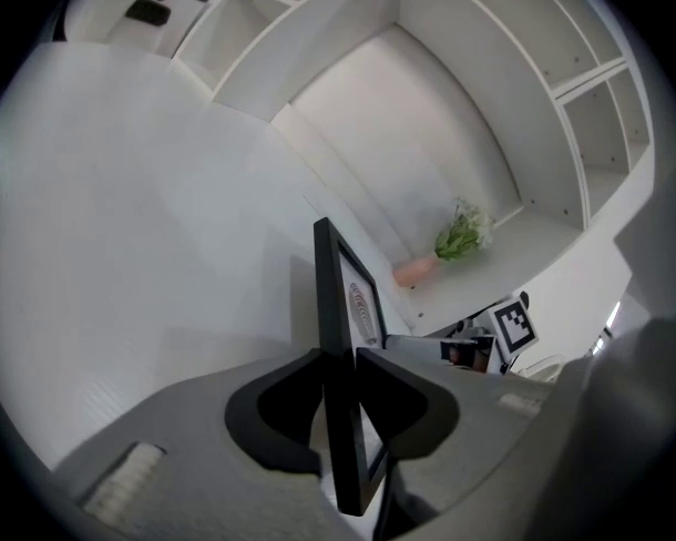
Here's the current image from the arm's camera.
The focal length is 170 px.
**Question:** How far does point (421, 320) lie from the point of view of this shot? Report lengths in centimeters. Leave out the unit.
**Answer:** 39

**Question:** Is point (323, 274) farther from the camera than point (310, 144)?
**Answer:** No

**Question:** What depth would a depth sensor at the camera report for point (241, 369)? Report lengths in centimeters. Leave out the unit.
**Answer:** 6

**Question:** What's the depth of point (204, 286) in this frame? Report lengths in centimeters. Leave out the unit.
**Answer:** 9

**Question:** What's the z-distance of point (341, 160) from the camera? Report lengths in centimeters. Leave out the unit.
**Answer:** 42

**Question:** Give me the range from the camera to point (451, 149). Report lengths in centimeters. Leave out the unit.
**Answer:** 35

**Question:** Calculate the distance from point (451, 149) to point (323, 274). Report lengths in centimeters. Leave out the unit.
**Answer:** 52

